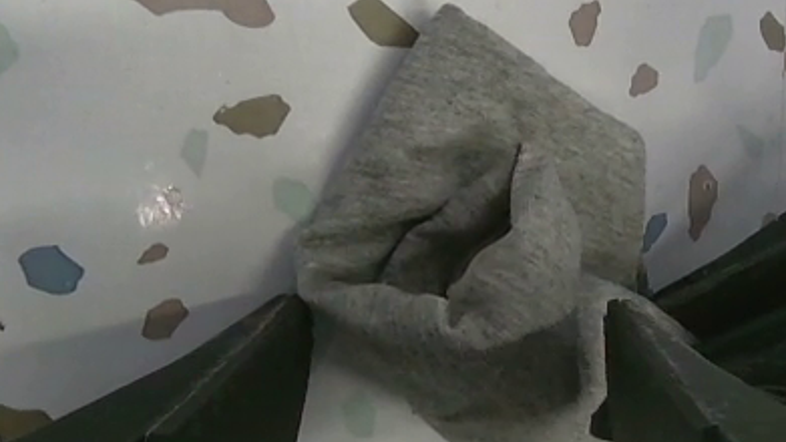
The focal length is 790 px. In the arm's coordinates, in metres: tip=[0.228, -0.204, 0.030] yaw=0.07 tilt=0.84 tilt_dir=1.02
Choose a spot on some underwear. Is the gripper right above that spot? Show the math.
Underwear: at (487, 232)
Where the gripper would land: (456, 316)
Gap right in the picture ≈ 0.012 m
Gap up in the picture ≈ 0.013 m
Picture right, in the arm's axes = (cos(yaw), sin(yaw)) = (cos(0.07), sin(0.07)) = (0.998, 0.070)
Picture up, in the arm's axes = (-sin(yaw), cos(yaw)) = (-0.070, 0.998)
Move = gap right × picture right + gap up × picture up = 0.012 × (0.998, 0.070) + 0.013 × (-0.070, 0.998) = (0.011, 0.014) m
New position = tip + move = (0.228, -0.204) + (0.011, 0.014) = (0.239, -0.190) m
Length of the move = √(0.011² + 0.014²) = 0.018 m
Lined up (within 0.02 m)? 0.018 < 0.02, so yes
